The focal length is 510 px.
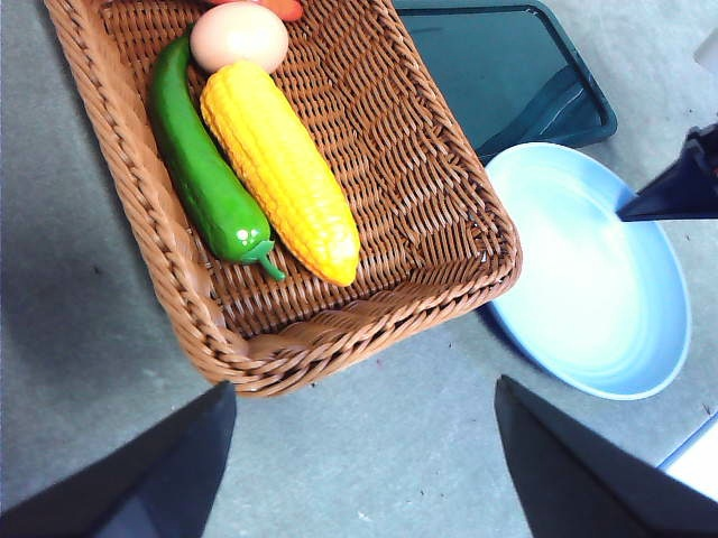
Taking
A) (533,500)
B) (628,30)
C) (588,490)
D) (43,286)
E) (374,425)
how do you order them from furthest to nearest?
(628,30), (374,425), (43,286), (533,500), (588,490)

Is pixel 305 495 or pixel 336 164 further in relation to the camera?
pixel 336 164

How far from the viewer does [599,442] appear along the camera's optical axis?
0.09 metres

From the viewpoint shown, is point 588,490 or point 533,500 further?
point 533,500

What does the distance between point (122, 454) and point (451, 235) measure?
260 millimetres

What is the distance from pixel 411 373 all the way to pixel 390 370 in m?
0.01

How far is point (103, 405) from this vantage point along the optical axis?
0.811 feet

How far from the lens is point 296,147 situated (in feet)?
0.90

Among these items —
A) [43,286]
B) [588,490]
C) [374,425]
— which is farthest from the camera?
[374,425]

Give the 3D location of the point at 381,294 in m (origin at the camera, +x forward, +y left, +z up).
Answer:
(0.313, -0.009, -0.015)

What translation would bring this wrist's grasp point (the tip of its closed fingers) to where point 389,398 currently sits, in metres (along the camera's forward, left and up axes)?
(0.183, -0.012, -0.048)

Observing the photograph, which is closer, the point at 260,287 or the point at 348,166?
the point at 260,287

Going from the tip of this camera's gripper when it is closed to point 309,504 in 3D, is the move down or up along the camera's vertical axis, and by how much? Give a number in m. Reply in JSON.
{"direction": "down", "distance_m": 0.093}

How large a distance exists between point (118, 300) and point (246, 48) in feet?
0.54

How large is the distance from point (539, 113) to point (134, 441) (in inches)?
17.81

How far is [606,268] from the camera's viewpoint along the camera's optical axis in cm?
42.2

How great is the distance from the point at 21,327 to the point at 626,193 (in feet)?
1.44

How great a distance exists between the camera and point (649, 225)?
0.44 metres

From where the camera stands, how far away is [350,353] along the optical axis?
23.4cm

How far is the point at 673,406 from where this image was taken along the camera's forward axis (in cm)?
39.1

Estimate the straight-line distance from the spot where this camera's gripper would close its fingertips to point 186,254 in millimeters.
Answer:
138

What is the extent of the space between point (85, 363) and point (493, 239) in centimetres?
23.1

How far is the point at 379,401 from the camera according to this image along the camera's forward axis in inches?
11.91

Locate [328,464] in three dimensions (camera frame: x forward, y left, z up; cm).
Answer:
(27.7, 2.1, -10.6)

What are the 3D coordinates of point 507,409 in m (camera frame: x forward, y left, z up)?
(0.111, -0.030, -0.030)

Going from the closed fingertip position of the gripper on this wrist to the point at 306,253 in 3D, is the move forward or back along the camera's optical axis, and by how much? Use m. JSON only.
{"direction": "forward", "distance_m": 0.150}

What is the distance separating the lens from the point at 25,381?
23.8 centimetres
